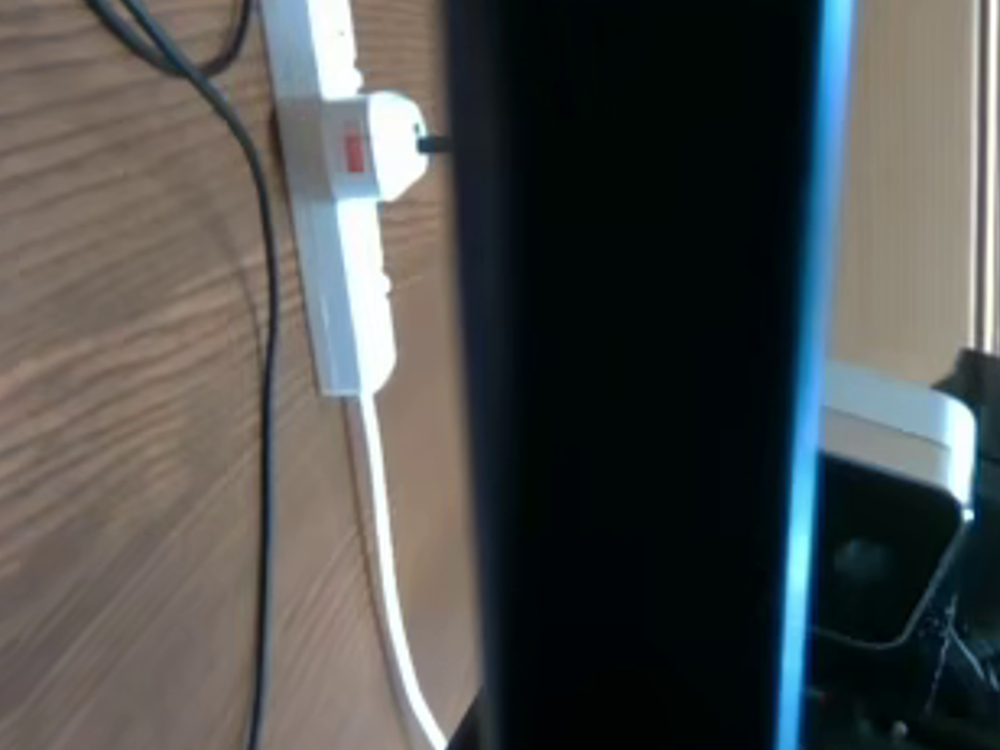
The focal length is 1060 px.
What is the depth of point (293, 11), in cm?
48.5
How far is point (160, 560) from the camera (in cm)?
37.5
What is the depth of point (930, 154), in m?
0.892
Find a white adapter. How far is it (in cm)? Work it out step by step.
Pixel: (352, 131)
Opposite edges: (290, 193), (419, 173)
Apparent span = √((419 − 290)² + (193 − 173)²) = 131 px
Actual span ≈ 6.0 cm
Depth = focal length × actual span ÷ apparent span = 1060 × 6.0 ÷ 131 = 48.5 cm
